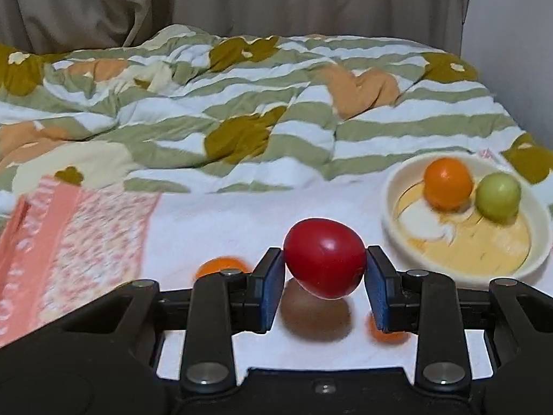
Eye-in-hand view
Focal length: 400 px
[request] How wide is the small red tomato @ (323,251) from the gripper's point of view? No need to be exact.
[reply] Approx. 32 mm.
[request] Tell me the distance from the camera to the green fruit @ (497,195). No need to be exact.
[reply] Approx. 419 mm.
